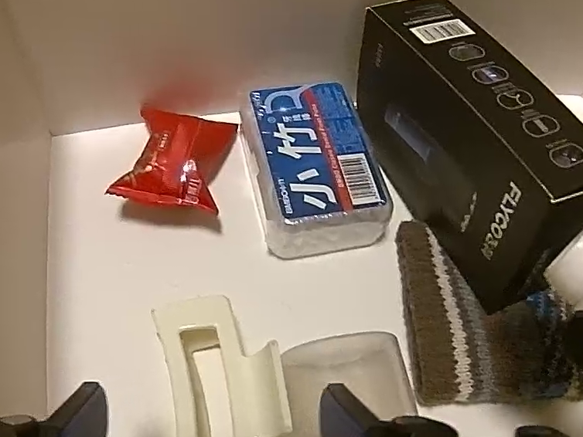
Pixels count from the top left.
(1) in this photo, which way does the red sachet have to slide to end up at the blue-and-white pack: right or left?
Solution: right
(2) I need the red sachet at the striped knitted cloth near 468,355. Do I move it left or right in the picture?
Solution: right
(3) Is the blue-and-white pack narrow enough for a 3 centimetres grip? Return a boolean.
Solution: false
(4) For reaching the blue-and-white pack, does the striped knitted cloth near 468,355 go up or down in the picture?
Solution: up
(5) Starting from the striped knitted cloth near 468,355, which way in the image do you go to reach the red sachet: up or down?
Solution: up
